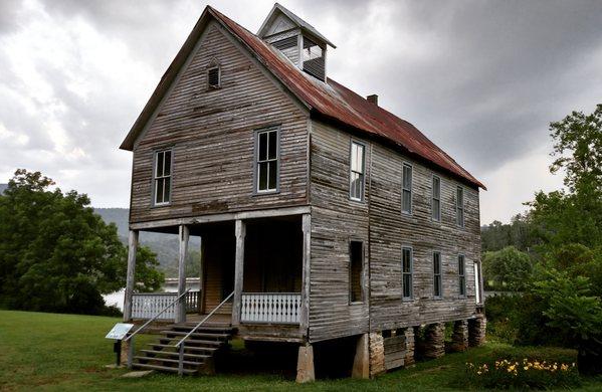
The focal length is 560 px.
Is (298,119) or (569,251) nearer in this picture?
(298,119)

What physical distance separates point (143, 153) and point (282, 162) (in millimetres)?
6453

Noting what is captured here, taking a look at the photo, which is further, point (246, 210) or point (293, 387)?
point (246, 210)

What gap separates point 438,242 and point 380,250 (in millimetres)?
5699

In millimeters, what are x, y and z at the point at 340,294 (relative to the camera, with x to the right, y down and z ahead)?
(1204, 3009, 17298)

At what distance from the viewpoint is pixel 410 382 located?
55.7ft

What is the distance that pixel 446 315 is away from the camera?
2462 centimetres

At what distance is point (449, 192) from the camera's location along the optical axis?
26.2 meters

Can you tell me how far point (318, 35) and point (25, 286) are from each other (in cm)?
3771

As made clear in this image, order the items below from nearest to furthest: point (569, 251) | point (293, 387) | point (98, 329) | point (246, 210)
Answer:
point (293, 387) → point (246, 210) → point (569, 251) → point (98, 329)

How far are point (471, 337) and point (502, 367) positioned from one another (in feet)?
43.6

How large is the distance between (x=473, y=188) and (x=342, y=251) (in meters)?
14.3

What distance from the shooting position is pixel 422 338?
2762 centimetres

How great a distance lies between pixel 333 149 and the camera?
1764 centimetres

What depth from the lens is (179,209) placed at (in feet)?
62.4

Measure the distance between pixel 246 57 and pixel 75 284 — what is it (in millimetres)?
35370

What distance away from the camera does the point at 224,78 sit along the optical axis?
18.8 m

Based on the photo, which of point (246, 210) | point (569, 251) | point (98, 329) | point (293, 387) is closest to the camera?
point (293, 387)

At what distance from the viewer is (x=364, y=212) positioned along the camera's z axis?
1889 centimetres

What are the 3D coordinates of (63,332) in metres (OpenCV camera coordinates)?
(-11.70, 6.72, 27.77)

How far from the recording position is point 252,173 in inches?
688

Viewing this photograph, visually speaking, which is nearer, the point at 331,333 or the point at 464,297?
the point at 331,333

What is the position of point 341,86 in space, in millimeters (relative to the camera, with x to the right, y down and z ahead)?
(1887, -5121, 26439)
